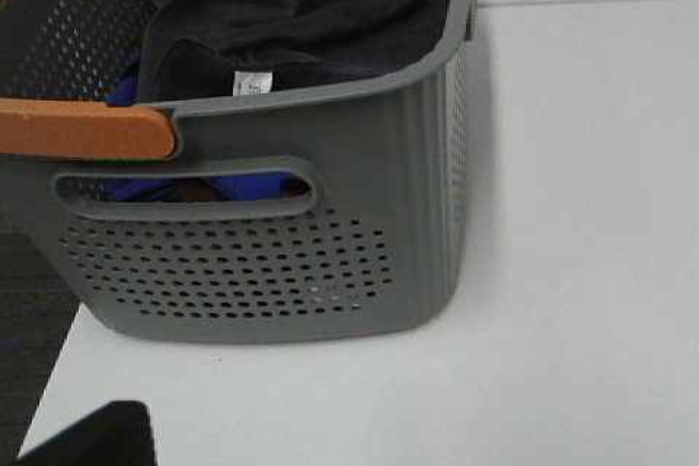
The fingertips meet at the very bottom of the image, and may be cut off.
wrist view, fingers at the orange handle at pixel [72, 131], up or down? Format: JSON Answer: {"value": "up"}
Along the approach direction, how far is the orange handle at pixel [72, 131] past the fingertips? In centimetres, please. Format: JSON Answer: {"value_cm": 19.6}
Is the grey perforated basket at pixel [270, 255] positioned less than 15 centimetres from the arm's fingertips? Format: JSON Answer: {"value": false}
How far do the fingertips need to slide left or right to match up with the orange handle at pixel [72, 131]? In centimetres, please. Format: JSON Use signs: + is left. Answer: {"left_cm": 14.7}
